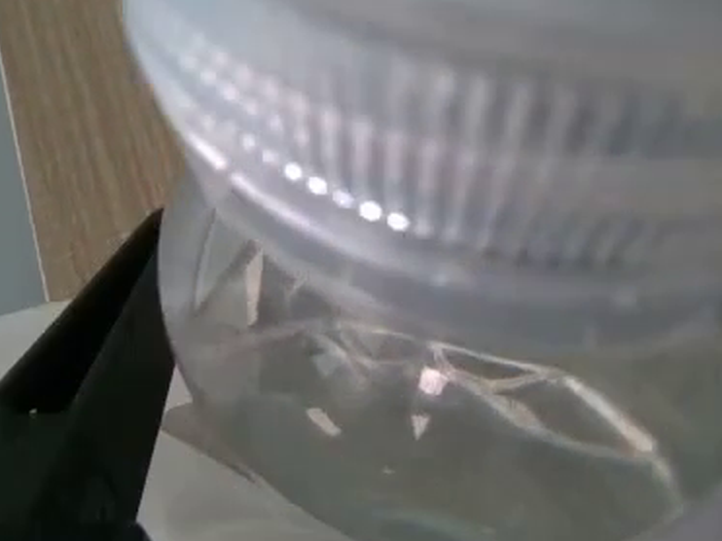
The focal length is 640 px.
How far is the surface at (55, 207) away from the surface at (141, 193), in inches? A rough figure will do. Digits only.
1
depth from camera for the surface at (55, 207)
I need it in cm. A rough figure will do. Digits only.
19
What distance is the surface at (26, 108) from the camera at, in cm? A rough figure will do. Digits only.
21
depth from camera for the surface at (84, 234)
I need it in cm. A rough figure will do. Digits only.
19
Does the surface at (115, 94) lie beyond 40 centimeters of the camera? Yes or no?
no
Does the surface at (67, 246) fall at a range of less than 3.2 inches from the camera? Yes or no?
no
